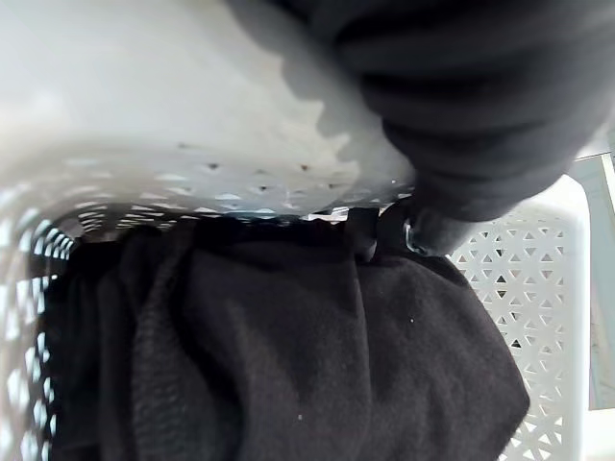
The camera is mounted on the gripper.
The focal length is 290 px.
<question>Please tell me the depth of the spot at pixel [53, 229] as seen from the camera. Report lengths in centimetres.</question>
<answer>9.8 cm</answer>
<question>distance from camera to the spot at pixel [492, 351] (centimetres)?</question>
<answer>12.7 cm</answer>
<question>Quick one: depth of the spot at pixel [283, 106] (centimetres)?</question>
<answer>6.0 cm</answer>
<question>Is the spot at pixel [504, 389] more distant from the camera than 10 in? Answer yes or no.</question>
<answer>no</answer>
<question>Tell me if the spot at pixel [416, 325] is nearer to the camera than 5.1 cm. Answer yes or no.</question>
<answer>no</answer>
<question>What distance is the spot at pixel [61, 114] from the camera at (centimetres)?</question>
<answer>5.0 cm</answer>
